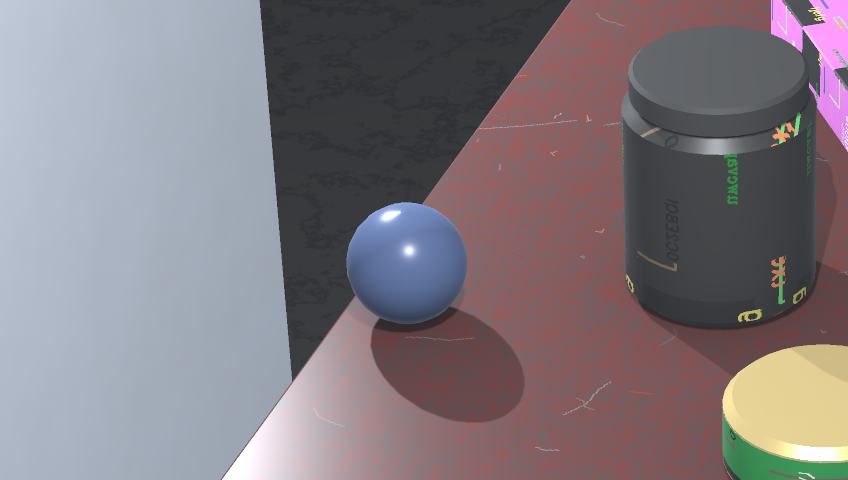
Query: Please estimate how far the ball at pixel (407, 263) lies from the jar at pixel (719, 176). In feet, please.
Result: 0.5
Query: how far the surface at (782, 245) from the surface at (739, 18)
In feet, please.
Result: 1.0
Query: Give the 3D distance separating the surface at (482, 6) and the surface at (643, 38). In feet, please.
Result: 5.7
Query: What's the camera's distance to the ball at pixel (407, 263), in feet?
Result: 5.1
Query: Is the surface at (786, 430) further away from the camera than the surface at (643, 38)? Write 1 for yes and 0 for no.
Result: 0
Query: Depth-wise, which is further back, the surface at (743, 81) or the surface at (739, 18)?
Result: surface at (739, 18)
